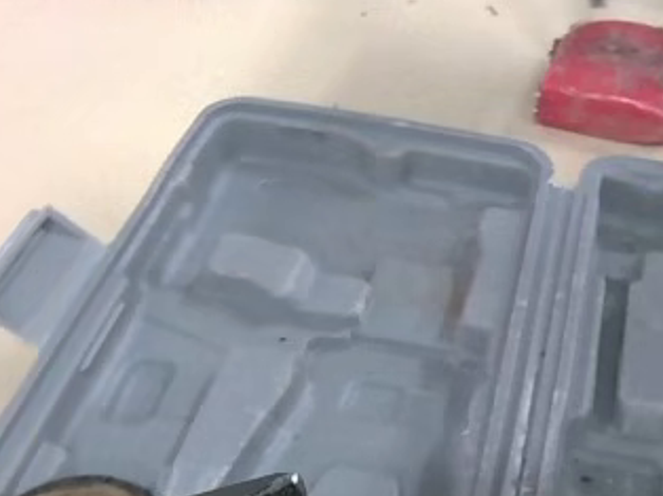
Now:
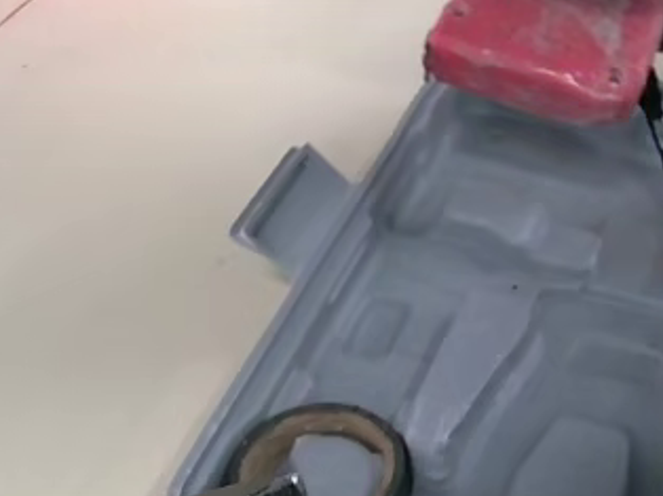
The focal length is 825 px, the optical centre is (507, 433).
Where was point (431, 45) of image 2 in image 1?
moved
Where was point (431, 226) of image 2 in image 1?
[197, 282]
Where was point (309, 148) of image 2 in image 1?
[51, 210]
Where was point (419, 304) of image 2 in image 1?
[182, 364]
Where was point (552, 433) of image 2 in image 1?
[320, 485]
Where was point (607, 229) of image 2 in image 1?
[377, 273]
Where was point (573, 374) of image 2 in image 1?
[342, 423]
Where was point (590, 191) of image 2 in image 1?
[361, 235]
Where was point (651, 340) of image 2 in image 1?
[421, 382]
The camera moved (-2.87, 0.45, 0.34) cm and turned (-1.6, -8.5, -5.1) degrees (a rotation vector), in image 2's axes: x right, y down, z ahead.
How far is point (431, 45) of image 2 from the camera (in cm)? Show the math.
In image 1: it moved, so can't triangulate
Estimated depth ≈ 22.2 cm
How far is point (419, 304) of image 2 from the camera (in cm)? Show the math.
In image 1: (182, 364)
Lens distortion: small
Without the rotation = (182, 364) rotated by (1.6, 8.5, 5.1) degrees = (324, 322)
Disparity in x = 324 − 419 = -95 px
Pixels from centre = 324 − 507 = -183 px
Depth = (focal length × move right − pixels from centre × move ahead) / disparity = (825 × (-2.87) − (-183) × 0.34) / (-95) = (-2367.75 − (-62.22)) / (-95) = -2305.53 / (-95) = 24.3 cm
